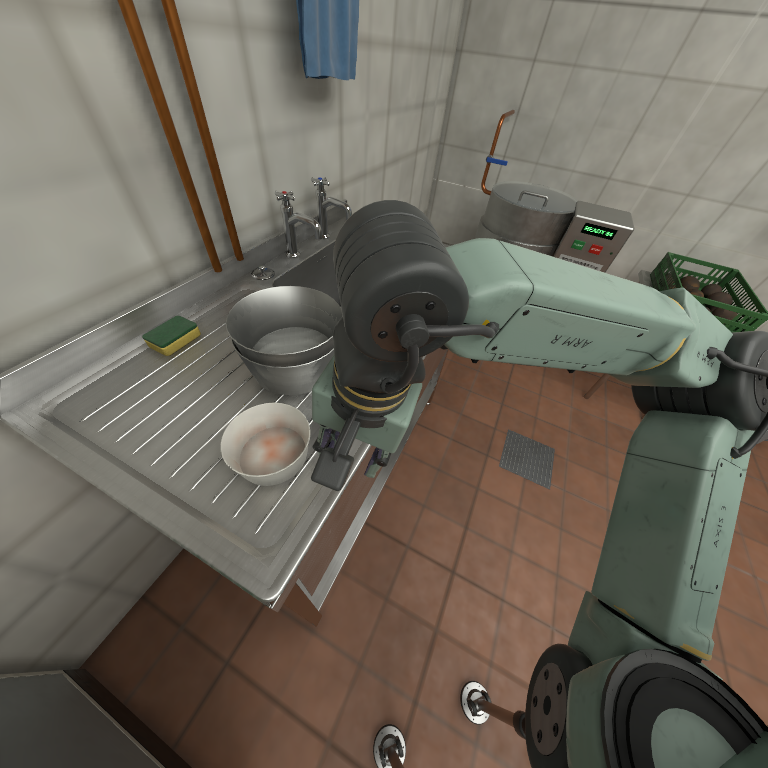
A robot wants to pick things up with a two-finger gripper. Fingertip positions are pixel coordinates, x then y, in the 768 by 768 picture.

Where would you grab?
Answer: [[272, 468], [294, 487]]

